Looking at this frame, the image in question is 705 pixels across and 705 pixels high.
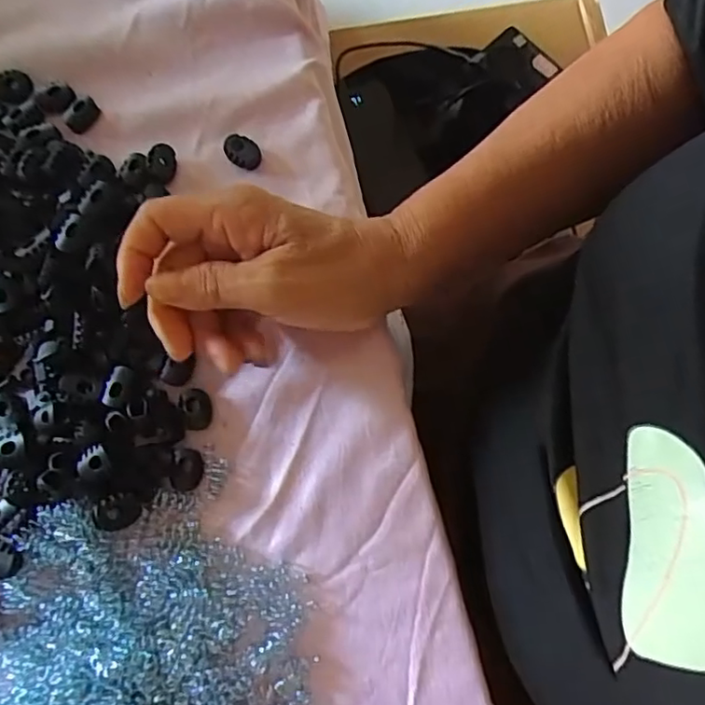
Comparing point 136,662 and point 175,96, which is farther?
point 175,96

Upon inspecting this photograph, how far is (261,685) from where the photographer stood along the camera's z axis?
28.9 centimetres

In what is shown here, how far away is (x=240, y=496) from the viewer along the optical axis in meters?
0.313

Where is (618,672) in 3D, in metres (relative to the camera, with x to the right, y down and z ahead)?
(0.100, 0.120, 0.222)

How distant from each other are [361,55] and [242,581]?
0.548 metres

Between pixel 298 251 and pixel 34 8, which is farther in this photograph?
pixel 34 8

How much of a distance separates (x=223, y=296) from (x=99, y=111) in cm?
17.8

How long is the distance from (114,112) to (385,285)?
21.3 cm

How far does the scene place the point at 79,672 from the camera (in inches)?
11.03

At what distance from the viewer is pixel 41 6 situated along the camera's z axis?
37.7cm

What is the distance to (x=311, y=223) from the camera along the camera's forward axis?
270 mm

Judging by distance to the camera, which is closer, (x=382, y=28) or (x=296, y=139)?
(x=296, y=139)

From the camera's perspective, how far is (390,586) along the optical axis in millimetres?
302

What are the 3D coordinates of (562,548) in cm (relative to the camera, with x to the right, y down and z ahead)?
(9.0, 8.4, 25.4)

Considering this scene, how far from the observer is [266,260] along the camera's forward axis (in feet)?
0.857

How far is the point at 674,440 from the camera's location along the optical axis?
204 mm

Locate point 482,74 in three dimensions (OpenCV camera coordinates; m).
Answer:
(0.121, -0.258, 0.550)

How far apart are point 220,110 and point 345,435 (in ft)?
0.675

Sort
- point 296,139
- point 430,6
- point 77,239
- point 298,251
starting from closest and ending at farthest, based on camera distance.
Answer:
point 298,251 → point 77,239 → point 296,139 → point 430,6

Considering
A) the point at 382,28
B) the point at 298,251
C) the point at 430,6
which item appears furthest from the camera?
the point at 430,6

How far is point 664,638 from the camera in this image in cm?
20.1

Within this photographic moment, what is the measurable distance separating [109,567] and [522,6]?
66.7 centimetres

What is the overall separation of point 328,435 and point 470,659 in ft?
0.436
